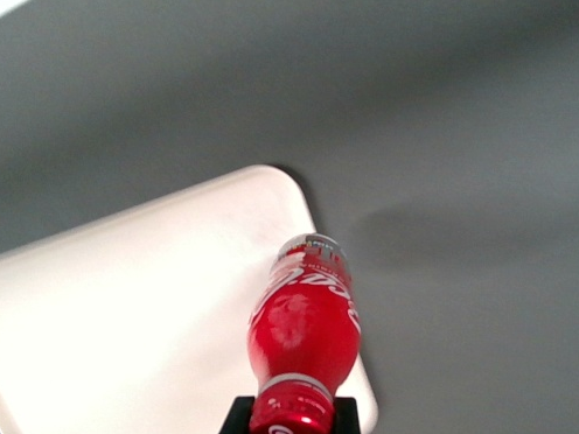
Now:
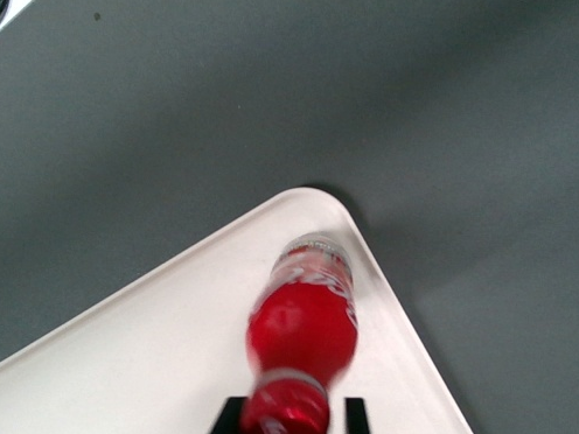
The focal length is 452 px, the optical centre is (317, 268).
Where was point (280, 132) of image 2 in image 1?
[261, 119]
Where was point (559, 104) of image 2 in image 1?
[477, 144]
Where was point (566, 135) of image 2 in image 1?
[478, 169]
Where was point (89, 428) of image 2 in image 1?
[67, 323]
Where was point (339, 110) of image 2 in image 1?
[310, 112]
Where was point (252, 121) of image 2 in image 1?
[241, 106]
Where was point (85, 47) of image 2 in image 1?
[117, 16]
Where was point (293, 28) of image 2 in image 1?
[286, 40]
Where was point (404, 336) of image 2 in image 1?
hidden
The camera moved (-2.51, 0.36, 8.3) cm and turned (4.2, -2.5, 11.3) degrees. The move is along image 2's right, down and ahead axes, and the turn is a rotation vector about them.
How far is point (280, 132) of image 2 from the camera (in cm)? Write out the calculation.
Match in image 1: (261, 119)
Lens distortion: small
With the camera's turn undone = (261, 119) rotated by (-4.2, 2.5, -11.3) degrees = (258, 167)
Disparity in y = 167 − 132 = 35 px
Pixels from centre = 167 − 268 = -101 px
Depth = (focal length × move down − pixels from centre × move ahead) ÷ disparity = (452 × 0.36 − (-101) × 8.3) ÷ 35 = (162.72 − (-838.3)) ÷ 35 = 1001.02 ÷ 35 = 28.6 cm
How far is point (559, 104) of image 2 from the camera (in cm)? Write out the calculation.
Match in image 1: (477, 144)
Lens distortion: small
With the camera's turn undone = (477, 144) rotated by (-4.2, 2.5, -11.3) degrees = (472, 147)
Disparity in x = 472 − 559 = -87 px
Pixels from centre = 472 − 317 = 155 px
Depth = (focal length × move right − pixels from centre × move ahead) ÷ disparity = (452 × (-2.51) − 155 × 8.3) ÷ (-87) = (-1134.52 − 1286.5) ÷ (-87) = -2421.02 ÷ (-87) = 27.8 cm
